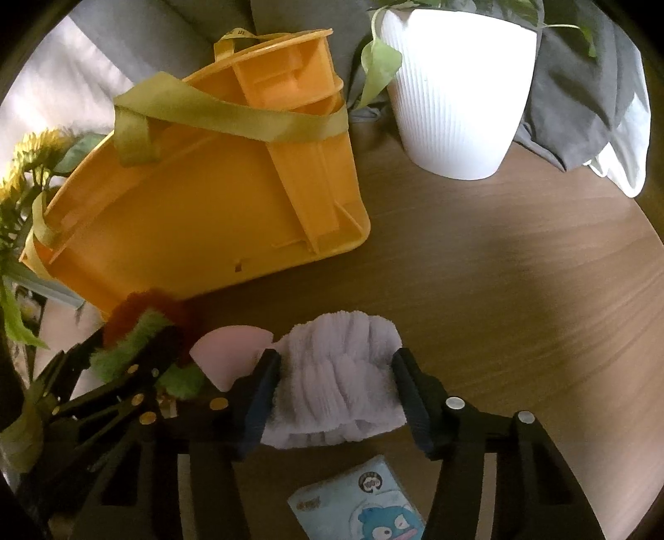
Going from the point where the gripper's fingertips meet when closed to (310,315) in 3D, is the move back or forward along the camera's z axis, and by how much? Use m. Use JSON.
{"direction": "forward", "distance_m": 0.036}

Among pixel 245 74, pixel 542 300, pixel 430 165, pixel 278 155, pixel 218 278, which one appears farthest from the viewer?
pixel 430 165

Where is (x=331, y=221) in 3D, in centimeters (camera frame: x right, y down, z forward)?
(-0.3, -4.2, 16.5)

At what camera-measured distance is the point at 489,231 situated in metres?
0.171

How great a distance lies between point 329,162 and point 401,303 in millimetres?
95

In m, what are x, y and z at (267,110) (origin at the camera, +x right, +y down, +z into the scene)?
(-0.026, -0.065, 0.077)

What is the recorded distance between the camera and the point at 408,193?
0.671ft

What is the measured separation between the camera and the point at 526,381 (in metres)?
0.116

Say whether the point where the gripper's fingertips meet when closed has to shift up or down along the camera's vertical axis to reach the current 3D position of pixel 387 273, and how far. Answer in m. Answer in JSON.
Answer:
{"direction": "up", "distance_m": 0.045}

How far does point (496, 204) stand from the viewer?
183mm

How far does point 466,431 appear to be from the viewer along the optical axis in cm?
6.1

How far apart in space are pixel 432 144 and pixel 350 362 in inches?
7.37

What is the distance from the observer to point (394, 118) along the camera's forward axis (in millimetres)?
275

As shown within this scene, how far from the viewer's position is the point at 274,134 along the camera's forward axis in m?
0.090

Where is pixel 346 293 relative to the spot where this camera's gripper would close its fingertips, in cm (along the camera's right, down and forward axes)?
(0.6, -3.1, 3.9)

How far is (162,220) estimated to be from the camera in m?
0.126

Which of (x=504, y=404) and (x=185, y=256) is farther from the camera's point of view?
(x=185, y=256)

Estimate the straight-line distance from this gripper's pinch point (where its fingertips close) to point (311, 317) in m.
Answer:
0.042

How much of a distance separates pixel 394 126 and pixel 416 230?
0.569 feet

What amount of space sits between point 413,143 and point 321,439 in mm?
237

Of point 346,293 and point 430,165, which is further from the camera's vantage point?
point 430,165

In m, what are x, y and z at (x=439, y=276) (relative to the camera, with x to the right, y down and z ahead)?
(0.069, -0.006, 0.162)

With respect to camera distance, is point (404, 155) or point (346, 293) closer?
point (346, 293)

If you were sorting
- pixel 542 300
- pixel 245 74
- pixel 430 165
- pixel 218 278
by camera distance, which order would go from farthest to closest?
pixel 430 165
pixel 218 278
pixel 542 300
pixel 245 74

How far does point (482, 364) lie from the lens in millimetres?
129

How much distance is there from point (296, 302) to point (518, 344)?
5.89 inches

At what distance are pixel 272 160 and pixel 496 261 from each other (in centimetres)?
15.9
